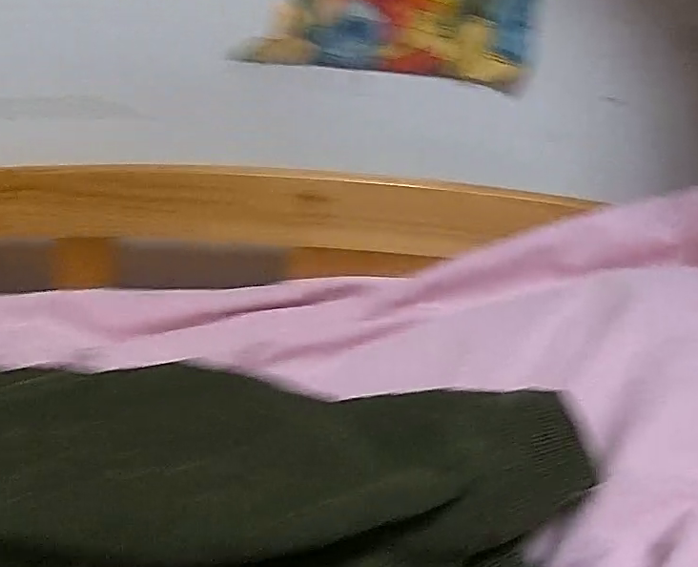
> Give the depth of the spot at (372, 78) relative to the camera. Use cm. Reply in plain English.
From the lens, the spot at (372, 78) is about 57.4 cm away.
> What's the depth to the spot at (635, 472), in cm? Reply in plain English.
The spot at (635, 472) appears at a camera distance of 27.4 cm.
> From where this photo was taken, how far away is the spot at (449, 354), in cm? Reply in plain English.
In camera coordinates, the spot at (449, 354) has a depth of 40.8 cm.
